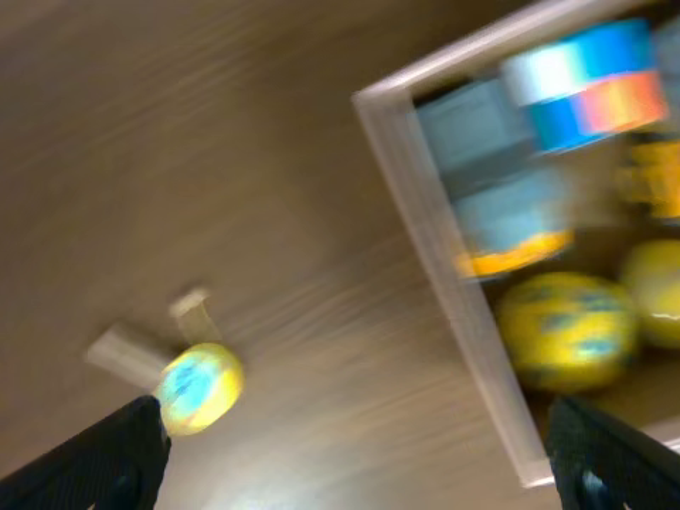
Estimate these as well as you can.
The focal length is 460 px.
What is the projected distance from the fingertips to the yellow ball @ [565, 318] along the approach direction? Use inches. Roughly 4.8 inches.
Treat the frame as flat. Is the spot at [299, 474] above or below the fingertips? Below.
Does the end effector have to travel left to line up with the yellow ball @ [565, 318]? No.
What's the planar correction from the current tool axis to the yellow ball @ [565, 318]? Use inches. Right 4.0 inches and down 2.2 inches.
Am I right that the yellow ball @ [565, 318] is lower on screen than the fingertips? No.
